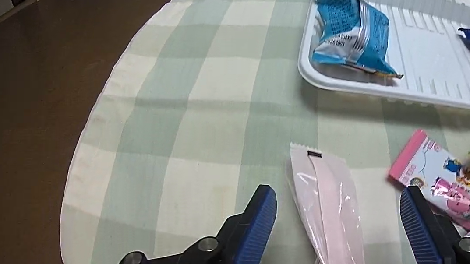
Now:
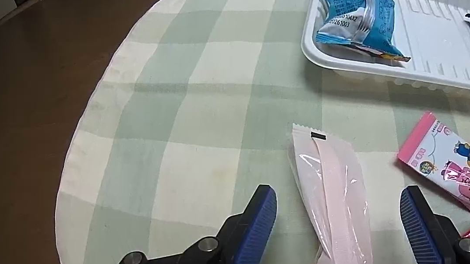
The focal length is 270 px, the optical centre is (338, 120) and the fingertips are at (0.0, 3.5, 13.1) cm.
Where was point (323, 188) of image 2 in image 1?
[319, 204]
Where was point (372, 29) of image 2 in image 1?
[366, 48]
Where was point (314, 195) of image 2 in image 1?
[310, 212]
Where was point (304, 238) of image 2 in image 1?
[301, 251]
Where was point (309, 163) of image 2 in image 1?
[306, 182]
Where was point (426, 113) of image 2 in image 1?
[418, 130]
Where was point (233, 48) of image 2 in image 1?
[231, 64]
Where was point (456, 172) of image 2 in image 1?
[445, 188]
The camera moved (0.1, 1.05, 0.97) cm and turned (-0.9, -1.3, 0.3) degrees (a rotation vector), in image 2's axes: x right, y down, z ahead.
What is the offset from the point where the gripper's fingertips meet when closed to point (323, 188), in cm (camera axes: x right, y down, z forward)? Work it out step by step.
Match in image 1: (319, 204)
Lens distortion: too large to triangulate
Depth ≈ 14.5 cm
Right of the camera = (x − centre x) × depth / focal length = (323 − 338) × 14.5 / 270 = -0.8 cm
Down from the camera = (y − centre y) × depth / focal length = (188 − 120) × 14.5 / 270 = 3.7 cm
Offset = (right, down, depth) − fingertips = (-0.8, 3.7, 14.5) − (0.0, 3.5, 13.1) = (-0.8, 0.2, 1.4) cm
Between the fingers? maybe
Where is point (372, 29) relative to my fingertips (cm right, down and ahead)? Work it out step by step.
Match in image 1: (366, 48)
Lens distortion: too large to triangulate
Depth ≈ 21.7 cm
Right of the camera ≈ 2.8 cm
Down from the camera ≈ -7.6 cm
Offset = (right, down, depth) − fingertips = (2.8, -7.6, 21.7) − (0.0, 3.5, 13.1) = (2.8, -11.1, 8.6) cm
Between the fingers? no
